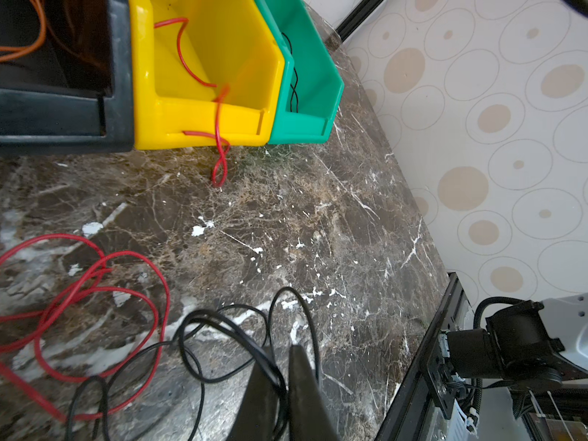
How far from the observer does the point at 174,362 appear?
14.1cm

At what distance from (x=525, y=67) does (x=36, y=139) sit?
804mm

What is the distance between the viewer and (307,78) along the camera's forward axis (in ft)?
1.034

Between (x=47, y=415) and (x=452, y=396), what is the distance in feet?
1.491

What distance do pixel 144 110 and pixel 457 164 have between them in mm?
716

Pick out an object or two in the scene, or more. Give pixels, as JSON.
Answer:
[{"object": "red cable", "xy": [65, 290]}, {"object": "black cable", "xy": [197, 316]}]

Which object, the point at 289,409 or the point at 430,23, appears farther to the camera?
the point at 430,23

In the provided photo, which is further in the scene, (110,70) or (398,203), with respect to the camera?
(398,203)

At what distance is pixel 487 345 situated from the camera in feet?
1.209

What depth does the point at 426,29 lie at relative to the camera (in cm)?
65.2

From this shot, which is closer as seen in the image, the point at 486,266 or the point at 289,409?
the point at 289,409

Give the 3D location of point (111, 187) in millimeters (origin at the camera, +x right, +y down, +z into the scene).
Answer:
(-115, -20, 149)

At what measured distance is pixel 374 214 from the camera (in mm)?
433

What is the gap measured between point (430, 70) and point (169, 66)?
26.80 inches

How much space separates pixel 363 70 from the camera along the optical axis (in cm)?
75.9

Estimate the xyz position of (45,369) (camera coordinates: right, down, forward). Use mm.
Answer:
(-111, 62, 104)

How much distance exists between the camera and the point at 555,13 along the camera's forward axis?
52.1 cm

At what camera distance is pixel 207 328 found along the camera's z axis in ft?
0.531
